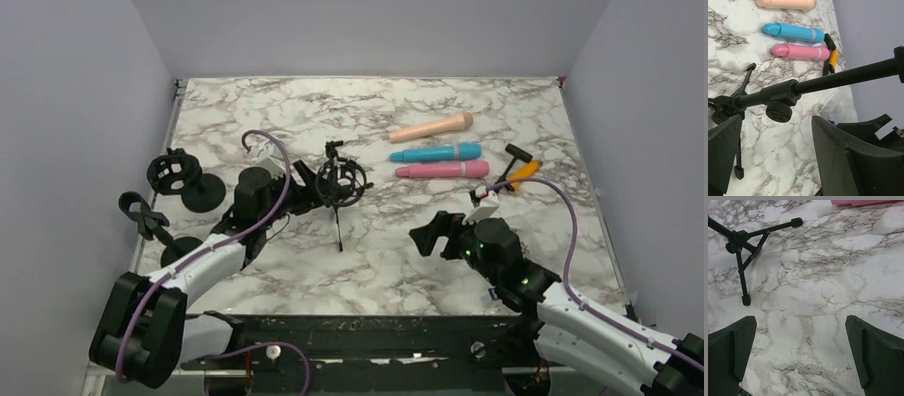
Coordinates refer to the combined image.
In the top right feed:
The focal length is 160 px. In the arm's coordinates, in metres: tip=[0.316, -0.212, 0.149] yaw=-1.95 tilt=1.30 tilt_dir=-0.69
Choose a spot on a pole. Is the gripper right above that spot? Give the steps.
Pole: pixel (845, 77)
Going straight down, the gripper lands at: (713, 130)
Error right in the image: about 0.002 m
Error up in the image: about 0.024 m
Image right, in the arm's axes = (cos(yaw), sin(yaw)) = (cos(-1.95), sin(-1.95)) = (-0.370, -0.929)
Image up, in the arm's axes = (-sin(yaw), cos(yaw)) = (0.929, -0.370)
Move = error right * image right + error up * image up = 0.002 * (-0.370, -0.929) + 0.024 * (0.929, -0.370) = (0.022, -0.011) m
Goal = tip + move = (0.316, -0.212) + (0.022, -0.011) = (0.338, -0.223) m
Length of the move = sqrt(0.022^2 + (-0.011)^2) = 0.025 m
Lined up (within 0.02 m)? 0.025 >= 0.02, so no
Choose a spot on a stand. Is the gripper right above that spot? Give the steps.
Stand: pixel (775, 94)
Going straight down, the gripper lands at: (713, 130)
Error right in the image: about 0.001 m
Error up in the image: about 0.026 m
Image right, in the arm's axes = (cos(yaw), sin(yaw)) = (cos(-1.95), sin(-1.95)) = (-0.370, -0.929)
Image up, in the arm's axes = (-sin(yaw), cos(yaw)) = (0.929, -0.370)
Move = error right * image right + error up * image up = 0.001 * (-0.370, -0.929) + 0.026 * (0.929, -0.370) = (0.024, -0.011) m
Goal = tip + move = (0.316, -0.212) + (0.024, -0.011) = (0.340, -0.223) m
Length of the move = sqrt(0.024^2 + (-0.011)^2) = 0.026 m
Lined up (within 0.02 m)? 0.026 >= 0.02, so no
